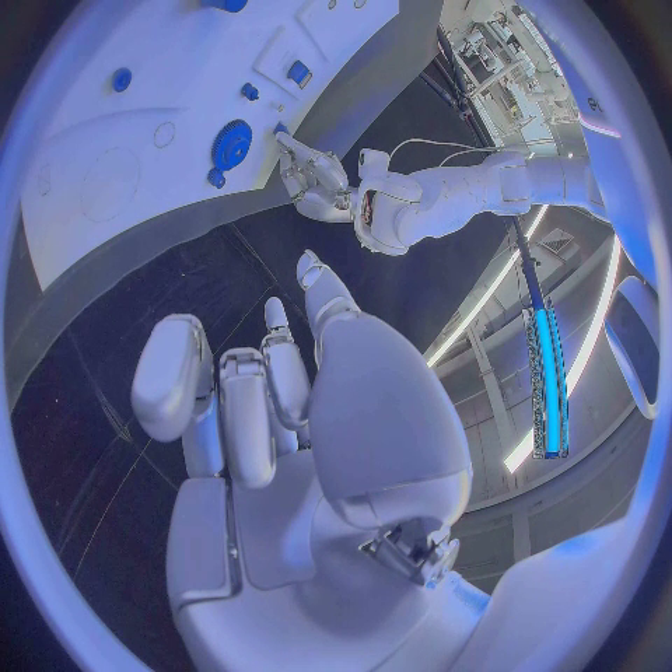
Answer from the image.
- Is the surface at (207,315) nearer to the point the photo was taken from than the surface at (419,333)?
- yes
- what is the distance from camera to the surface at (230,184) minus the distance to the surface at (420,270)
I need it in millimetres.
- about -849 mm
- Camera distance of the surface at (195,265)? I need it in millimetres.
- about 723 mm
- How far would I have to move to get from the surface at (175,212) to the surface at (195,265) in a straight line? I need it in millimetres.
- about 676 mm
